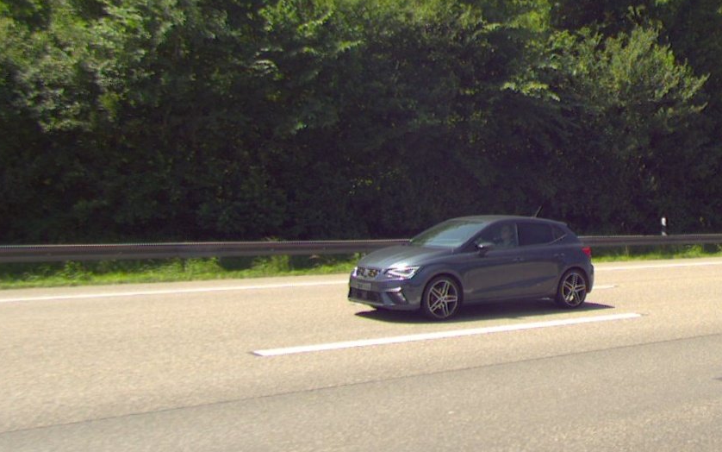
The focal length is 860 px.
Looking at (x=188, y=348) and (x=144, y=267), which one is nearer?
(x=188, y=348)

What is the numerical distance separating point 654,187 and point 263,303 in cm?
2413

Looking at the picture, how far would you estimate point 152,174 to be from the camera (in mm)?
24242

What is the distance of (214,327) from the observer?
37.6 feet

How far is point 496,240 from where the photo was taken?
1252 centimetres

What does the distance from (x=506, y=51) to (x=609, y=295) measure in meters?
16.9

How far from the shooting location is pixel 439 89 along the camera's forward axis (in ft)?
89.4

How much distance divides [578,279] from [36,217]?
15.7m

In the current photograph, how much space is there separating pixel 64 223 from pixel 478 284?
14829 millimetres

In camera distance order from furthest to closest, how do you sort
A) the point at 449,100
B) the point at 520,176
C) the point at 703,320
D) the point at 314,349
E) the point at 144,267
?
the point at 520,176, the point at 449,100, the point at 144,267, the point at 703,320, the point at 314,349

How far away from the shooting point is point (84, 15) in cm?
2732

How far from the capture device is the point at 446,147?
29012mm

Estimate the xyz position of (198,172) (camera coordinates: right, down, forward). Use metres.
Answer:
(-4.40, -1.43, 25.22)

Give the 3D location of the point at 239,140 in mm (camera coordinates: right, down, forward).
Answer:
(-3391, -2368, 25657)

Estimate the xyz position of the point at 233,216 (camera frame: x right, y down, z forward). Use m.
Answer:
(-3.44, -0.26, 24.99)

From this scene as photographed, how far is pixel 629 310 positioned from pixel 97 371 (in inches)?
300

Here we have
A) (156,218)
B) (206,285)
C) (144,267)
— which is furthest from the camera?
(156,218)

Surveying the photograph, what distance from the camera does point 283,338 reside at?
10.3 m

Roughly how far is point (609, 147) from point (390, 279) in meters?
22.7

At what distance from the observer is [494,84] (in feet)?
91.8

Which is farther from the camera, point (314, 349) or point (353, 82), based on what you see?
point (353, 82)

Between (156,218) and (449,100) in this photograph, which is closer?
(156,218)

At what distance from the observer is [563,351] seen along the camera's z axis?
9038 mm
